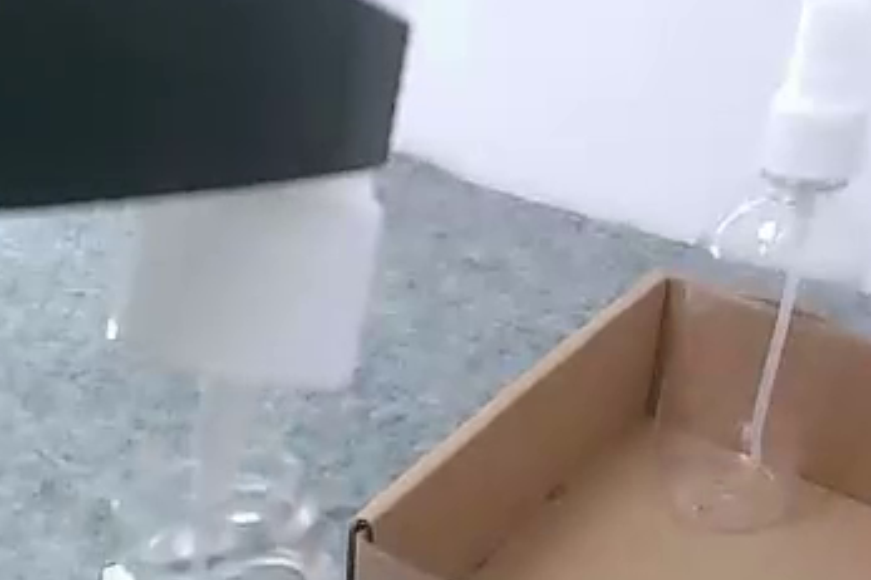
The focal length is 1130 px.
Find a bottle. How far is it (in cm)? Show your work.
Pixel: (789, 232)
Edges: (712, 240), (854, 280)
Apparent size = √((854 - 712)² + (280 - 240)²) = 148 px
Actual size ≈ 3.8 cm
Distance from the camera = focal length × actual size / apparent size = 1130 × 3.8 / 148 = 29.0 cm
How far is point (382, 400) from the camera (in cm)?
38.0
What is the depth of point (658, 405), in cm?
34.6
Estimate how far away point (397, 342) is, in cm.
40.6
